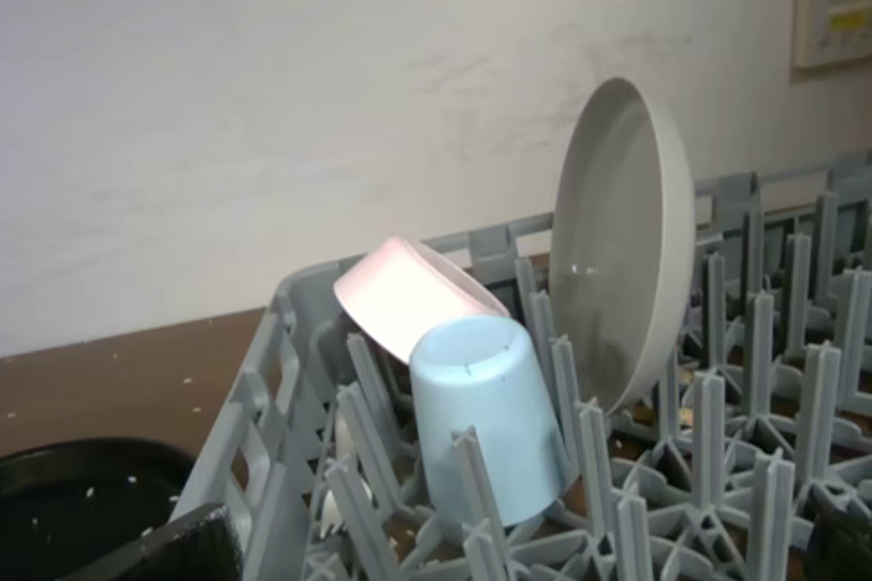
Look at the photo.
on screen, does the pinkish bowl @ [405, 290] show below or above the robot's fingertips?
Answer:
Above.
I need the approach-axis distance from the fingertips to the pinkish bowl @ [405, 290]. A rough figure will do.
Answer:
24 cm.
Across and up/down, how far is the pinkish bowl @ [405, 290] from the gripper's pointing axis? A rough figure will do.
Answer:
Left by 6 cm, down by 5 cm.
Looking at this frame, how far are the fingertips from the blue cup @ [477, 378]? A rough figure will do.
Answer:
16 cm.
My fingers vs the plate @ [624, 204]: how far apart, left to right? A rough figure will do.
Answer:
Right by 6 cm.
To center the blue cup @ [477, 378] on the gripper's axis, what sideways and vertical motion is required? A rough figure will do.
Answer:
Left by 2 cm, down by 6 cm.
